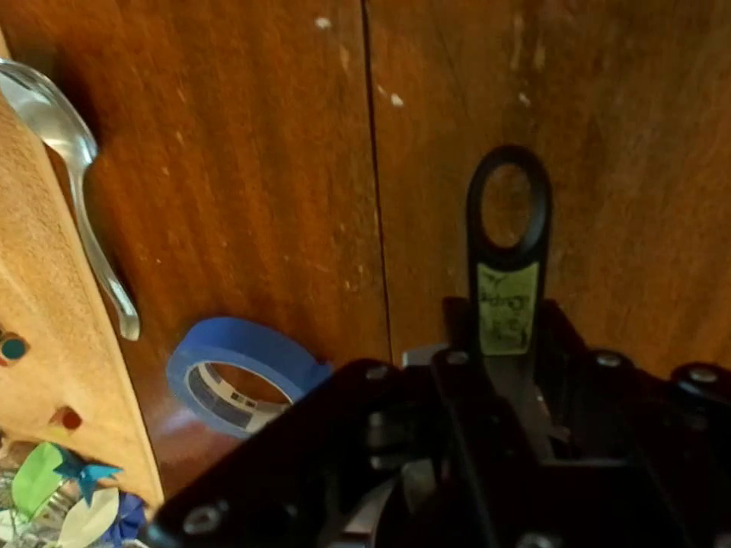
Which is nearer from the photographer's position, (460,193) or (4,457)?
(460,193)

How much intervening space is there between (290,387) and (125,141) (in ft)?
0.539

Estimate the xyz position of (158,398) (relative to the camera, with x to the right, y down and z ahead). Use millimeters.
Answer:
(-163, 99, 451)

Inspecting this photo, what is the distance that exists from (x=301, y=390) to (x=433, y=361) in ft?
0.751

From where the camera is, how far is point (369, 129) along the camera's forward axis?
23.7cm

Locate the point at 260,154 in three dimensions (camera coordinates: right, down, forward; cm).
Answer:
(-4.8, -5.6, 26.3)

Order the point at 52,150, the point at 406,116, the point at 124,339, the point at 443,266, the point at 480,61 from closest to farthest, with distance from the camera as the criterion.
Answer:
1. the point at 480,61
2. the point at 406,116
3. the point at 443,266
4. the point at 52,150
5. the point at 124,339

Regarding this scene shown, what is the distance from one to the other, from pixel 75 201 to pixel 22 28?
8.8 centimetres

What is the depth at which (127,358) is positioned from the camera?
0.421 metres

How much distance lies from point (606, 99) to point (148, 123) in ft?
0.668

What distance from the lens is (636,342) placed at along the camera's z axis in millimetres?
270

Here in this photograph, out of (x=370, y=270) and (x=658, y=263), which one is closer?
(x=658, y=263)

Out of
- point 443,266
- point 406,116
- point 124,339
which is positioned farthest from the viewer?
point 124,339

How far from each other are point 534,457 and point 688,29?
0.161 metres

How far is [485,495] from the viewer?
0.249 feet

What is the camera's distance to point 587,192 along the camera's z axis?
0.225 m

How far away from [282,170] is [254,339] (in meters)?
0.121

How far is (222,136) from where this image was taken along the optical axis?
0.863ft

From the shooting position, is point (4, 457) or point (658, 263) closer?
point (658, 263)

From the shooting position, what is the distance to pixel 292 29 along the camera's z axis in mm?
219

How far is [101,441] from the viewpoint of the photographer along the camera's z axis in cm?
53.3

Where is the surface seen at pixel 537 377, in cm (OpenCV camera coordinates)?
(4.9, 3.0, 15.8)

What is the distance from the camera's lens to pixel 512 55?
199 millimetres
